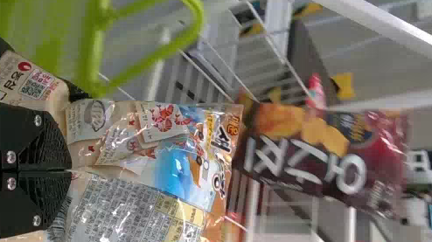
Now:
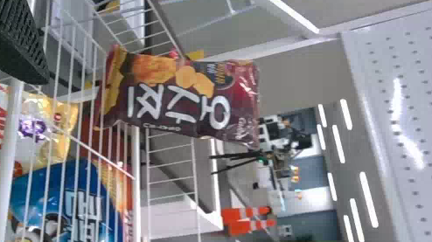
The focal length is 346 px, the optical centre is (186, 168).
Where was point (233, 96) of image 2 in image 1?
[370, 156]
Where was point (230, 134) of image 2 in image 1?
[362, 200]
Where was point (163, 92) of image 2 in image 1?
[286, 147]
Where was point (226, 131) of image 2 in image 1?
[358, 196]
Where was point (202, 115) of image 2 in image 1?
[329, 177]
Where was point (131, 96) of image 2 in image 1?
[250, 149]
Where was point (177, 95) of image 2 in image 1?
[302, 152]
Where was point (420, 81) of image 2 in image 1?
out of view
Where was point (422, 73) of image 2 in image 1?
out of view
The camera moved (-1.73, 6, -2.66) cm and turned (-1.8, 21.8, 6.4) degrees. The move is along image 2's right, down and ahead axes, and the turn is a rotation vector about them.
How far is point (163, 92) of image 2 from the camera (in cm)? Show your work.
In image 1: (286, 147)
Lens distortion: small
Corrected for the turn = (286, 147) rotated by (1.8, -21.8, -6.4) degrees = (148, 133)
Parallax in y = 133 - 92 = 41 px
Pixels from centre = 133 - 168 = -35 px
Depth = (focal length × move down - pixels from centre × move ahead) / parallax = (346 × 6 - (-35) × (-2.66)) / 41 = (2076 - 93.1) / 41 = 1982.9 / 41 = 48.4 cm
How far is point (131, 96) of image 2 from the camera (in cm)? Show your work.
In image 1: (250, 149)
Lens distortion: small
Corrected for the turn = (250, 149) rotated by (1.8, -21.8, -6.4) degrees = (114, 138)
Parallax in y = 138 - 96 = 42 px
Pixels from centre = 138 - 168 = -30 px
Depth = (focal length × move down - pixels from centre × move ahead) / parallax = (346 × 6 - (-30) × (-2.66)) / 42 = (2076 - 79.8) / 42 = 1996.2 / 42 = 47.5 cm
